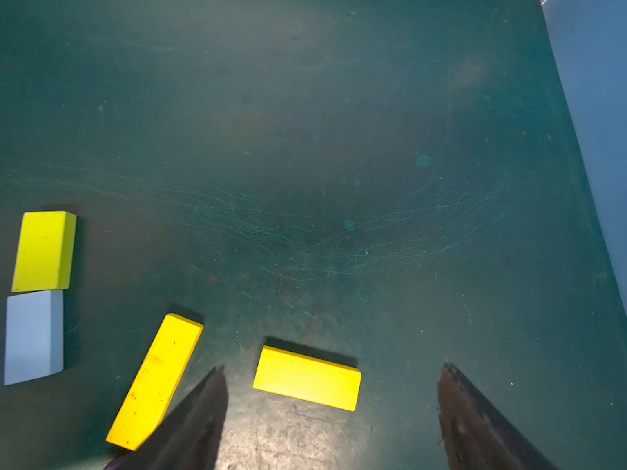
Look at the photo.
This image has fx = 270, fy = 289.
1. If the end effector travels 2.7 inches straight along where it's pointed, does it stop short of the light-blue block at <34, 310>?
Yes
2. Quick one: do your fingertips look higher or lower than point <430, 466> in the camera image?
Higher
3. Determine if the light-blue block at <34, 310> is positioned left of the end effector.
Yes
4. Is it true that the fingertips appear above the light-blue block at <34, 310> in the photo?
No
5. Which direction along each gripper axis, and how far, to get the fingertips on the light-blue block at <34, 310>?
Left by 9.1 inches / down by 2.3 inches / forward by 4.1 inches
